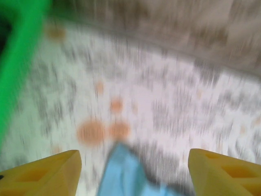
1. How far should you strafe to line up with the green basket located at (16, 65) (cm)? Format: JSON Use signs: + is right.
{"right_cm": -10.3}
2. How far should you strafe to line up with the blue shirt located at (122, 172) (cm)? Format: JSON Count right as positive.
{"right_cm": -1.6}
3. Along the tool's pointing axis, how far past the tip is the blue shirt located at (122, 172) (cm)? Format: JSON
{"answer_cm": 9.5}
4. gripper pushed 3.3 centimetres where it points... still short of the green basket located at (16, 65)? Format: JSON
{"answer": true}
